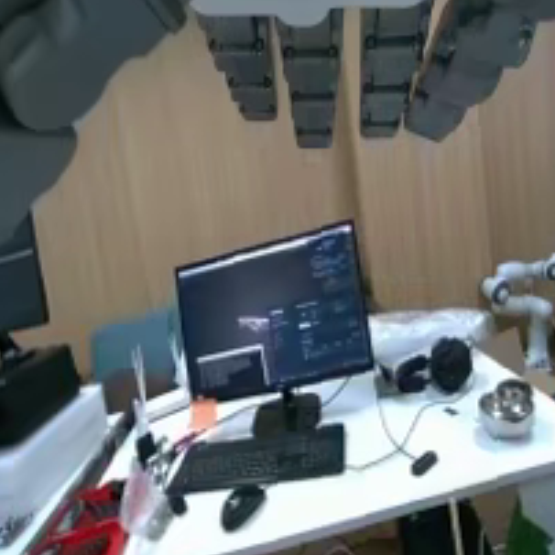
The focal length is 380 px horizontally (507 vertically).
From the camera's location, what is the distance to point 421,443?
88.2 centimetres

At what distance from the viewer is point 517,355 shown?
2.161m

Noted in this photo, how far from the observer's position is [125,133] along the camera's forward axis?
2709 mm

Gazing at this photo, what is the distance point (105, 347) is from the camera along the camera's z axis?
109.35 inches

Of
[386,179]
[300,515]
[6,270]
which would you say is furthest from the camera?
[386,179]

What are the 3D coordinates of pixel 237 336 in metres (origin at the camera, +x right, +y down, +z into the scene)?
(-0.118, 0.133, 1.123)

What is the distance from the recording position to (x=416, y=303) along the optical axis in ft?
8.779

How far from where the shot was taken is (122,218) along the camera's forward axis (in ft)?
9.061

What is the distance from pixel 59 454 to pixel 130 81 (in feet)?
7.147

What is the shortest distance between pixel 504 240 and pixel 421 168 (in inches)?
33.77

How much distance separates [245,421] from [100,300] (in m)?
2.060

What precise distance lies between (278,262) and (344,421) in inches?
15.25

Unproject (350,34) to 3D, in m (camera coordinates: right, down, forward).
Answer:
(0.512, -1.288, 2.631)

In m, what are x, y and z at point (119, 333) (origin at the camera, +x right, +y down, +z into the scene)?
(-1.164, 0.313, 2.778)

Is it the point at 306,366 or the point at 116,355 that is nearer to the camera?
the point at 306,366

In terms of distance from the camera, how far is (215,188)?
2744 millimetres

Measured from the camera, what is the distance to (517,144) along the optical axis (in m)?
2.809

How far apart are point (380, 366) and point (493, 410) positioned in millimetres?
386

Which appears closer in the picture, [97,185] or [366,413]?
[366,413]

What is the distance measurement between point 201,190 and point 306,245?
1.813 meters

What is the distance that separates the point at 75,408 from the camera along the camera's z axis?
120.6 centimetres

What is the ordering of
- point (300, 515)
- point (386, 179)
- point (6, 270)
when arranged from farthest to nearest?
point (386, 179) → point (6, 270) → point (300, 515)

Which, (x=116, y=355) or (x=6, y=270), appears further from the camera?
(x=116, y=355)
